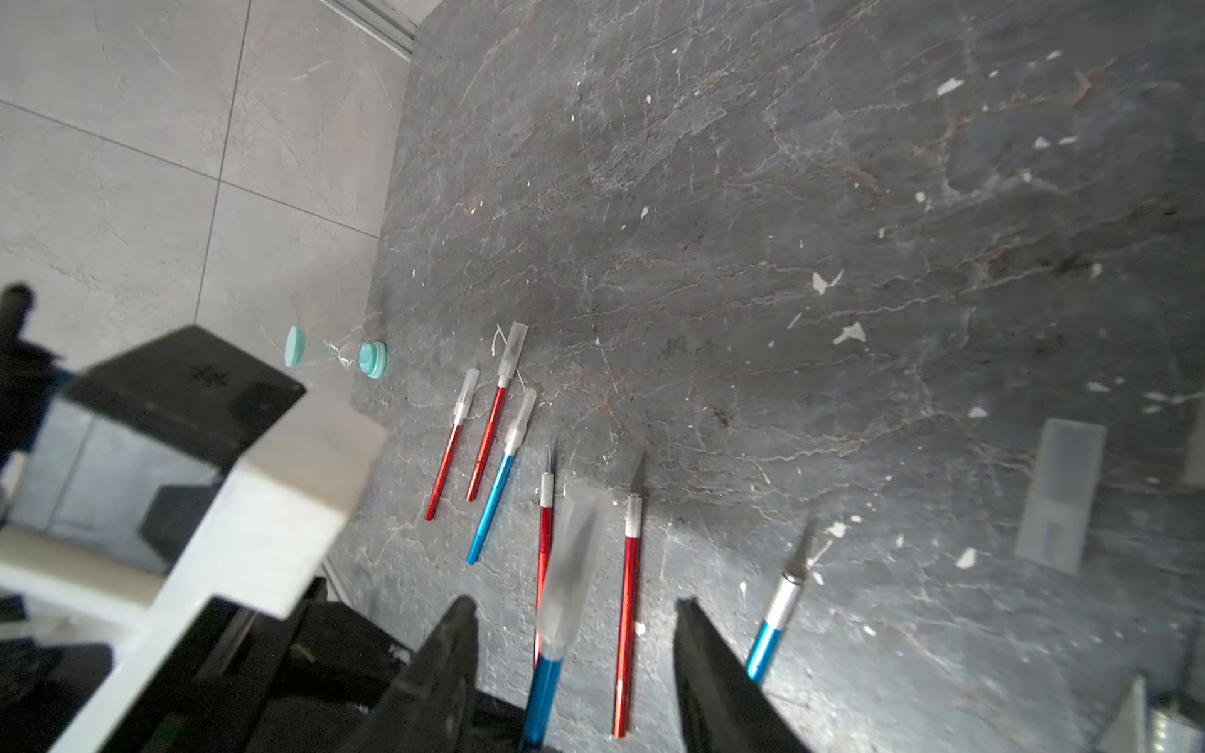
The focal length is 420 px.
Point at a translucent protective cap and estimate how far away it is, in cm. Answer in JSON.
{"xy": [516, 338], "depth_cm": 32.0}
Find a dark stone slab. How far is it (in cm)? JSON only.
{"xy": [767, 121], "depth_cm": 20.7}
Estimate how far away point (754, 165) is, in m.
0.208
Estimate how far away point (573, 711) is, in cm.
24.7
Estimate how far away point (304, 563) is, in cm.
7.2
